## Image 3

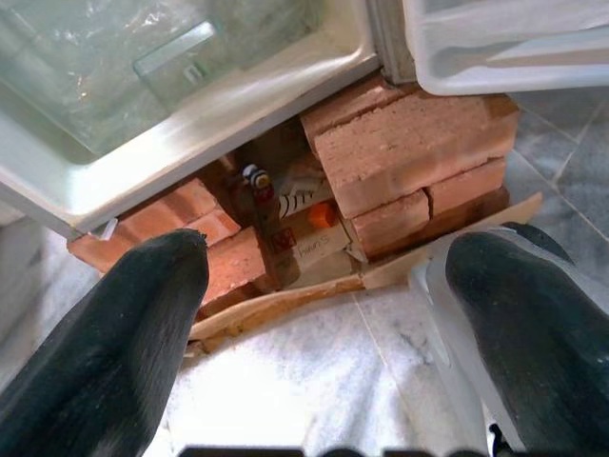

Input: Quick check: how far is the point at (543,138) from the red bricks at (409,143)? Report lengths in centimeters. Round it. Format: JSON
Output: {"estimate_cm": 31}
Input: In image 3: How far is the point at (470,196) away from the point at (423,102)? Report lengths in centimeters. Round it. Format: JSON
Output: {"estimate_cm": 13}
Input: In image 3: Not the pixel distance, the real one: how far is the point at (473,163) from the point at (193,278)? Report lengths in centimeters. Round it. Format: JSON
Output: {"estimate_cm": 42}
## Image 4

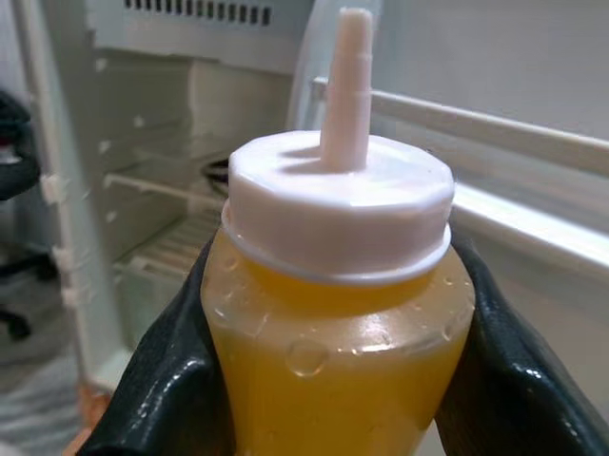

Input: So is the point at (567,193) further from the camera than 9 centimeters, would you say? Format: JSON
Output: {"estimate": true}
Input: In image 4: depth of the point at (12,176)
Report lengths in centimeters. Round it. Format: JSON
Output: {"estimate_cm": 100}
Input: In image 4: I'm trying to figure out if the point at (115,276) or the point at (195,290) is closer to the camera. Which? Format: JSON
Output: {"estimate": "point at (195,290)"}
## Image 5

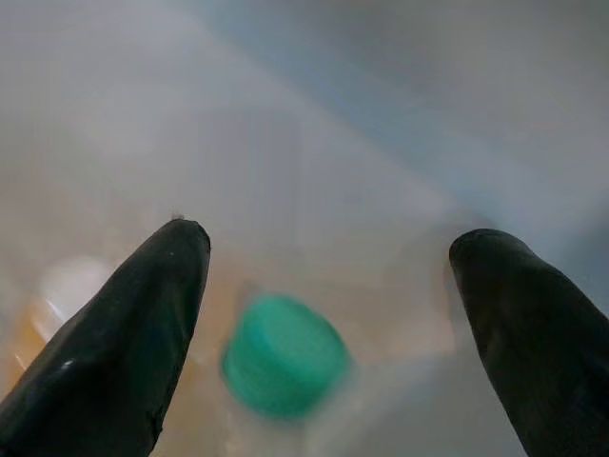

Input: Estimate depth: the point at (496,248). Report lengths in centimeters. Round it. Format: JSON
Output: {"estimate_cm": 9}
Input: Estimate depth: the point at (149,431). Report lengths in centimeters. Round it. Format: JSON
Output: {"estimate_cm": 7}
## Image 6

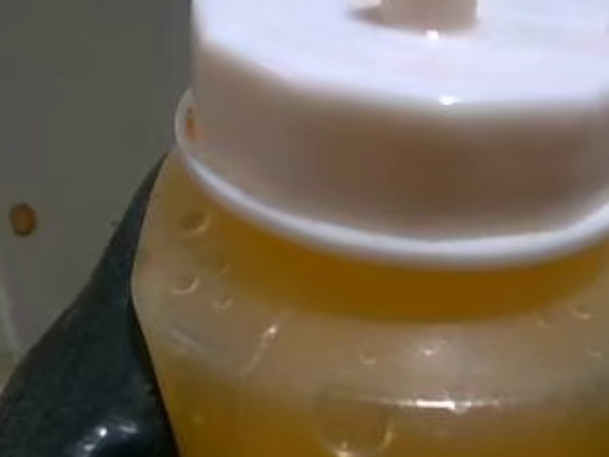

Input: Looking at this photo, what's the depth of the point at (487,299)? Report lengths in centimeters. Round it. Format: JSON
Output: {"estimate_cm": 6}
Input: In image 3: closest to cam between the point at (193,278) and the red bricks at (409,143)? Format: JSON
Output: {"estimate": "point at (193,278)"}
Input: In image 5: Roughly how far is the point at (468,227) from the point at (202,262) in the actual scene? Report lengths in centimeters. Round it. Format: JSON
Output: {"estimate_cm": 7}
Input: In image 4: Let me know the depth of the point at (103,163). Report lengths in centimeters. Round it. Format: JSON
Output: {"estimate_cm": 64}
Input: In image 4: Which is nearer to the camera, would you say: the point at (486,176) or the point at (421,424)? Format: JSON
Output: {"estimate": "point at (421,424)"}
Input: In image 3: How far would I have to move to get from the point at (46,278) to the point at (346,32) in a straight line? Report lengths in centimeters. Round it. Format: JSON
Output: {"estimate_cm": 76}
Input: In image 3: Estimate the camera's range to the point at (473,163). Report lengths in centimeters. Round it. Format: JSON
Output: {"estimate_cm": 44}
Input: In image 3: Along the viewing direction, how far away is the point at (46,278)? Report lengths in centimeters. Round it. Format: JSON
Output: {"estimate_cm": 80}
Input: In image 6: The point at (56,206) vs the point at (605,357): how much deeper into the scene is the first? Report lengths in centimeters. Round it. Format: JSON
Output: {"estimate_cm": 24}
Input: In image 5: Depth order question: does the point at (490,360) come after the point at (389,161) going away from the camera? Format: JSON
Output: {"estimate": false}
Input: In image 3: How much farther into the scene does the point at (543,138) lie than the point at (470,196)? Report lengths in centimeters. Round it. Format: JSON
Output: {"estimate_cm": 11}
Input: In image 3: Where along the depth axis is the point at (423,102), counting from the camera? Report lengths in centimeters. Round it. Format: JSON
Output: {"estimate_cm": 44}
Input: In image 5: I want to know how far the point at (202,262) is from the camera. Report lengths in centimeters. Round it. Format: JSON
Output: {"estimate_cm": 9}
